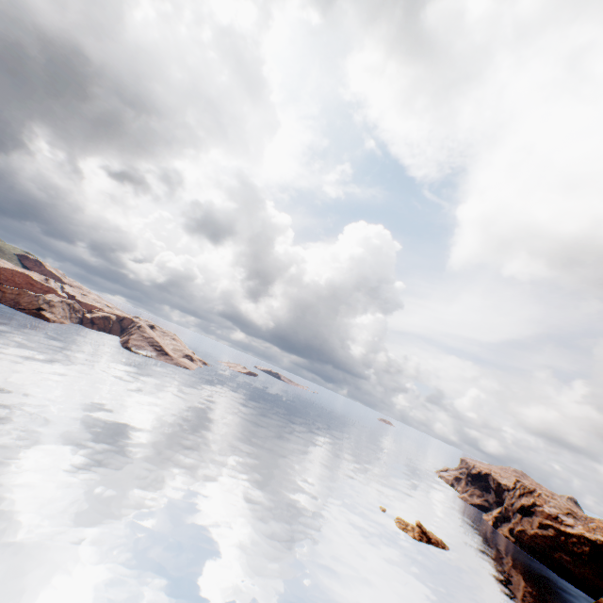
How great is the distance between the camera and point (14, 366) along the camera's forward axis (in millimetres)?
57688

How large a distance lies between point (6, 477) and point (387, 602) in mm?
43850

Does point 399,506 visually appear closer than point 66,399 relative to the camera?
No

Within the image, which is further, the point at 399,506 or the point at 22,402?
the point at 399,506

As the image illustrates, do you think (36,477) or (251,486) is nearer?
(36,477)

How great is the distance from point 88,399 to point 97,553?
126 ft

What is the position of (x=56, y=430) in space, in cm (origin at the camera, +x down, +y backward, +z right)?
(1796, -4209, -3427)

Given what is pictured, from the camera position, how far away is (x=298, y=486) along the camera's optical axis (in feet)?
189

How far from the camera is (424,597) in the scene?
39.4 metres

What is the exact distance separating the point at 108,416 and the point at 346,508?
46.5 meters

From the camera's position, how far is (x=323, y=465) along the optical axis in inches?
3029

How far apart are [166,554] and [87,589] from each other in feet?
24.6

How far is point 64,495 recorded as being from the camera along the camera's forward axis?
3095 cm

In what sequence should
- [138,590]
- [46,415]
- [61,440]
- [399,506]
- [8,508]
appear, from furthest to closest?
1. [399,506]
2. [46,415]
3. [61,440]
4. [8,508]
5. [138,590]

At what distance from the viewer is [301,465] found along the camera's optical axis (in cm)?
6988

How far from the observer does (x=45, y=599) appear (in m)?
20.9

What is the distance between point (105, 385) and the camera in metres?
67.8

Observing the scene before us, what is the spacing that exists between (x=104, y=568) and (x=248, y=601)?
12934mm

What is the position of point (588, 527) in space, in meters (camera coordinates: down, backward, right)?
(50.05, -66.88, 63.64)

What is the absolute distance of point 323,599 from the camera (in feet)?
104

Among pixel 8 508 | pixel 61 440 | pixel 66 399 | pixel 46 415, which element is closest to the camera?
pixel 8 508

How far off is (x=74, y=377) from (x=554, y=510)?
11695cm

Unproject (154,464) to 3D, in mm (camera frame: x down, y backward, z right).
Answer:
(23752, -44062, -21412)
